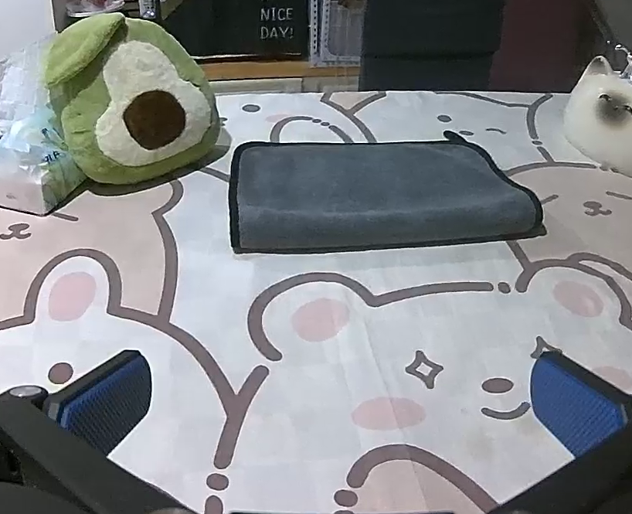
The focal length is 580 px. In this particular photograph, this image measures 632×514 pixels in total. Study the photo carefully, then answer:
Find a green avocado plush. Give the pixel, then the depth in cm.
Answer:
[130,106], 56.0 cm

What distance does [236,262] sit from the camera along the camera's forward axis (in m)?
0.507

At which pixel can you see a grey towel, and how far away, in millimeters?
[381, 195], 571 millimeters

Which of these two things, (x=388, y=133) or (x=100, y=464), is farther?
(x=388, y=133)

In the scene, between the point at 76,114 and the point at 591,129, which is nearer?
the point at 76,114

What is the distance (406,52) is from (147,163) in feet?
3.260

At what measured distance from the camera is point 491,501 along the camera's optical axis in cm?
32.6

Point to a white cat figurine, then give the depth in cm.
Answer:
(624, 125), 62.1 cm

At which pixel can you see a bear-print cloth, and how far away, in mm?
(342, 322), 452 mm

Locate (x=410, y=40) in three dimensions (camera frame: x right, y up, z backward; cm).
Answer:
(23.6, 54.1, -136.6)

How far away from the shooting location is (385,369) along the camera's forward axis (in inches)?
16.30

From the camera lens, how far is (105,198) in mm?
583

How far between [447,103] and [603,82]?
0.230 m

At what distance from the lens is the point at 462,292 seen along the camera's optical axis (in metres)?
0.481

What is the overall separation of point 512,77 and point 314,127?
165.7 cm

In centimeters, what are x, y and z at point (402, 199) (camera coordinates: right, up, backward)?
(8.5, 5.6, -56.0)

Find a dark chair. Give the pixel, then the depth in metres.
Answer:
(431, 21), 1.341 metres

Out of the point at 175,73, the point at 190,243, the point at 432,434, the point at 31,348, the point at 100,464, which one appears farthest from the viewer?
the point at 175,73

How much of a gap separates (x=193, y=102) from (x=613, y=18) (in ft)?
7.735

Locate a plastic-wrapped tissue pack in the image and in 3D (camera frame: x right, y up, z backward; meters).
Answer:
[29,168], at (-0.289, 0.085, -0.526)

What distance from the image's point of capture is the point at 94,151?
1.803 ft

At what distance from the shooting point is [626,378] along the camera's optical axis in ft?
1.314

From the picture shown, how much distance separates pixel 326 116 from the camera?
0.745 m
